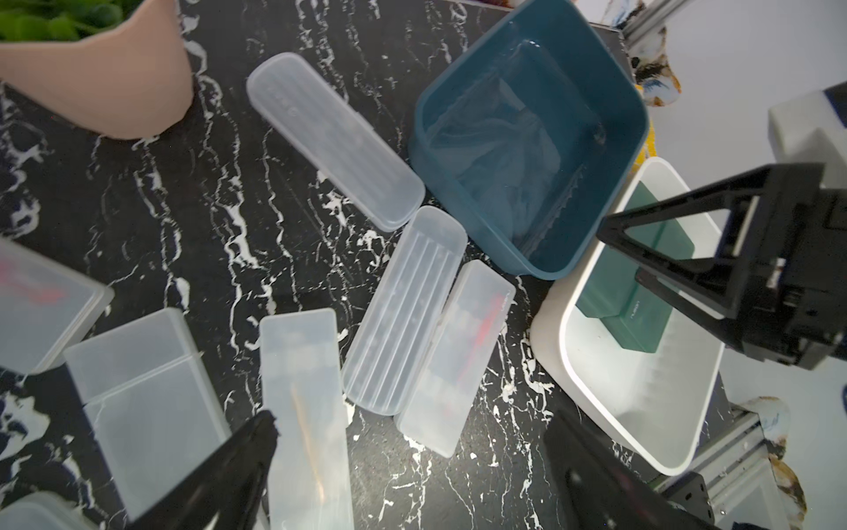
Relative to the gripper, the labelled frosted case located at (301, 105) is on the left.
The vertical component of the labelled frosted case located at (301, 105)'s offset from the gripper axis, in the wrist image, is 8.1 cm up.
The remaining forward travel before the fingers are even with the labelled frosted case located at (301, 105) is 29.2 cm.
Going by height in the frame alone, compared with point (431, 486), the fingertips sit higher.
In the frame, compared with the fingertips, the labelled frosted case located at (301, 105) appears higher.
